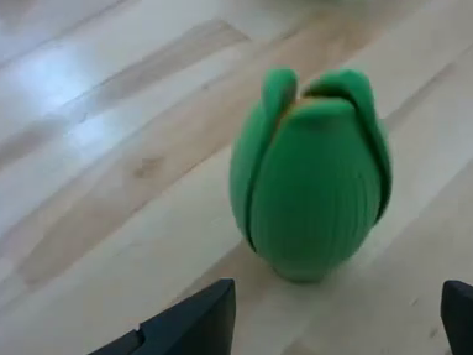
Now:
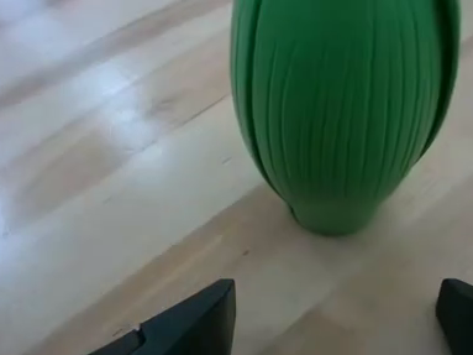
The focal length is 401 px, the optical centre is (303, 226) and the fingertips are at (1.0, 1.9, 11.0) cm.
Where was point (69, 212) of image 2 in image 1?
[79, 270]
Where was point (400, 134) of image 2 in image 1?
[356, 229]
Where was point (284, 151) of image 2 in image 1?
[272, 240]
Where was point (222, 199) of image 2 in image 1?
[214, 254]
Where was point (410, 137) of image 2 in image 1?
[363, 229]
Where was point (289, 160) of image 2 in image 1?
[276, 244]
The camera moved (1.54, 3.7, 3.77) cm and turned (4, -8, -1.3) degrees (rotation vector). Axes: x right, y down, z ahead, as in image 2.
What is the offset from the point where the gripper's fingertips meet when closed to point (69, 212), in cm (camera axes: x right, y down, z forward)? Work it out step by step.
In image 1: (79, 270)
Lens distortion: small
Corrected for the turn = (79, 270) rotated by (-4, 8, 1.3) degrees = (145, 291)
Shift in y = 291 − 212 = 79 px
Pixels from centre = 291 − 226 = 65 px
Depth = (focal length × move down − pixels from centre × move ahead) ÷ shift = (401 × 3.7 − 65 × 3.77) ÷ 79 = (1483.7 − 245.05) ÷ 79 = 1238.65 ÷ 79 = 15.7 cm
Right of the camera = (x − centre x) × depth ÷ focal length = (69 − 303) × 15.7 ÷ 401 = -9.2 cm
Down from the camera = (y − centre y) × depth ÷ focal length = (212 − 226) × 15.7 ÷ 401 = -0.5 cm
From the fingertips = (right, down, depth) − fingertips = (-9.2, -0.5, 15.7) − (1.0, 1.9, 11.0) = (-10.2, -2.4, 4.7) cm
Between the fingers? no
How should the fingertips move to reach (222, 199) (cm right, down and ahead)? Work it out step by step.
In image 1: (214, 254)
Lens distortion: small
Corrected for the turn = (214, 254) rotated by (-4, 8, 1.3) degrees = (270, 280)
Shift in y = 280 − 199 = 81 px
Pixels from centre = 280 − 226 = 54 px
Depth = (focal length × move down − pixels from centre × move ahead) ÷ shift = (401 × 3.7 − 54 × 3.77) ÷ 81 = (1483.7 − 203.58) ÷ 81 = 1280.12 ÷ 81 = 15.8 cm
Right of the camera = (x − centre x) × depth ÷ focal length = (222 − 303) × 15.8 ÷ 401 = -3.2 cm
Down from the camera = (y − centre y) × depth ÷ focal length = (199 − 226) × 15.8 ÷ 401 = -1.1 cm
From the fingertips = (right, down, depth) − fingertips = (-3.2, -1.1, 15.8) − (1.0, 1.9, 11.0) = (-4.2, -3.0, 4.8) cm
Between the fingers? no
